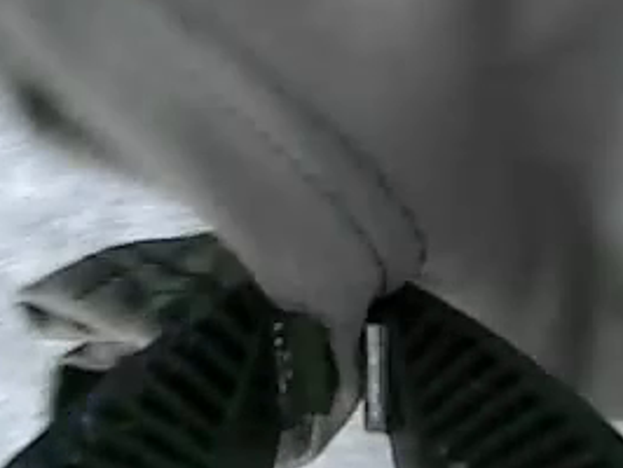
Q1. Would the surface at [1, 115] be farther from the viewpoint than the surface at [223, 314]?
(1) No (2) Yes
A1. 2

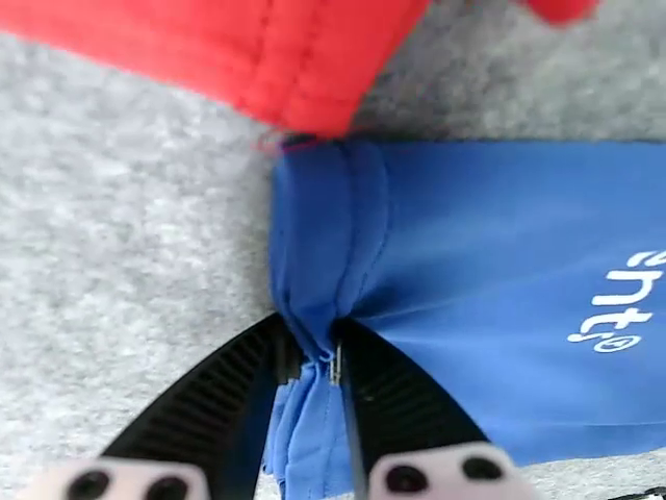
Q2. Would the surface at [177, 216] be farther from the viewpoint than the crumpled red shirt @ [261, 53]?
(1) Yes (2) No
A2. 1

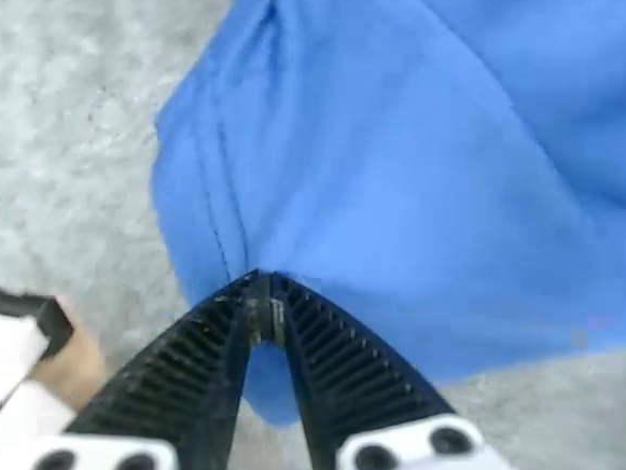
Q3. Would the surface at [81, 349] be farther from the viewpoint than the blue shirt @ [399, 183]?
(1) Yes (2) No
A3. 1

